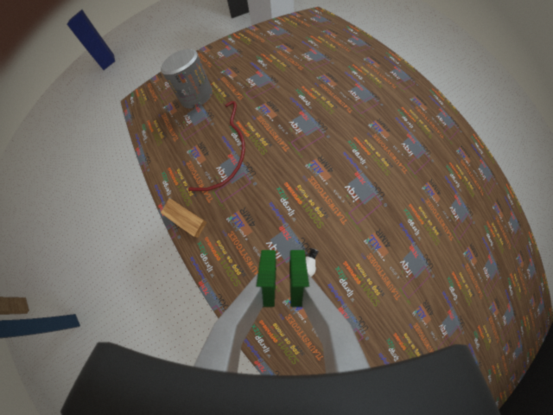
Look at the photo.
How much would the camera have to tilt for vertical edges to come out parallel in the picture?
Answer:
About 75°.
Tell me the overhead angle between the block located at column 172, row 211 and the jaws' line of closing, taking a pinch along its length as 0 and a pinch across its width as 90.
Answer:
About 29°.
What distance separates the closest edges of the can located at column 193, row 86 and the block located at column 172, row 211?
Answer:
About 20 cm.
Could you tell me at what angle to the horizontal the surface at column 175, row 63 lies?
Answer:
About 0°.
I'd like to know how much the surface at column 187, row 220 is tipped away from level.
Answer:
About 0°.
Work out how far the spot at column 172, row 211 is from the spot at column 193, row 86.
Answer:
About 23 cm.
